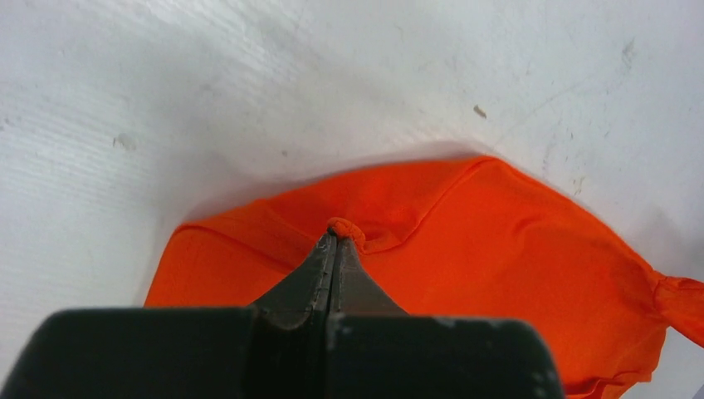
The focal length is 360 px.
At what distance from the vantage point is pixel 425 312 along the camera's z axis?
0.269 m

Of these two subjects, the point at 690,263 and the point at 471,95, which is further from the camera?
the point at 690,263

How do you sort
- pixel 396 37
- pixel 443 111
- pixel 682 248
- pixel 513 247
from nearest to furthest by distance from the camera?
pixel 396 37
pixel 443 111
pixel 513 247
pixel 682 248

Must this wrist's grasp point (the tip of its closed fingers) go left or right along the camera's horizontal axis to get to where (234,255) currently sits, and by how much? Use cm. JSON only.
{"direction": "left", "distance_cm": 5.7}

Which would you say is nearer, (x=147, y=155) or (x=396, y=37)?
(x=147, y=155)

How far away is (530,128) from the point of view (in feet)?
0.801

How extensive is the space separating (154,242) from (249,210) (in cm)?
4.9

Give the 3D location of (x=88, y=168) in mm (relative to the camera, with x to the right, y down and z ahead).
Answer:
(-115, -16, 156)

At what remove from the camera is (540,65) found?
22.8 centimetres

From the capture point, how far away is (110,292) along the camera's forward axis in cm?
17.9

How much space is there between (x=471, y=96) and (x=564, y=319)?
0.252m

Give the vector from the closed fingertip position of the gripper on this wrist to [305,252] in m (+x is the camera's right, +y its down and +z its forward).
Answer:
(-0.020, 0.010, 0.052)

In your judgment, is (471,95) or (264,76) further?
(471,95)

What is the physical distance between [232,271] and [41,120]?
10.6cm

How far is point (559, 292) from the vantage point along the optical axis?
0.323 metres

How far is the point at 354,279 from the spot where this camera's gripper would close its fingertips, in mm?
53

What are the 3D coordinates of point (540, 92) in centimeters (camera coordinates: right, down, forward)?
(12.6, -7.4, 23.6)

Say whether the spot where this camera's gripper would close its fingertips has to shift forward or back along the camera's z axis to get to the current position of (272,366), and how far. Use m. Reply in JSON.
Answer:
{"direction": "back", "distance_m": 0.104}

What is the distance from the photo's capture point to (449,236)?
0.821 feet

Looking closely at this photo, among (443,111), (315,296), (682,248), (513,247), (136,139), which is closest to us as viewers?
(315,296)

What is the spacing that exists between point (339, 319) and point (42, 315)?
0.206m

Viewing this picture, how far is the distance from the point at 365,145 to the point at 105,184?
129mm

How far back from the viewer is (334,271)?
0.104 meters

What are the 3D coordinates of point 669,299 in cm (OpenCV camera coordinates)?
(31.9, 9.5, 35.4)

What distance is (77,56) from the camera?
141mm

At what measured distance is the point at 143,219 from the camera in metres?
0.172

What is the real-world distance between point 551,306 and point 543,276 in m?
0.041
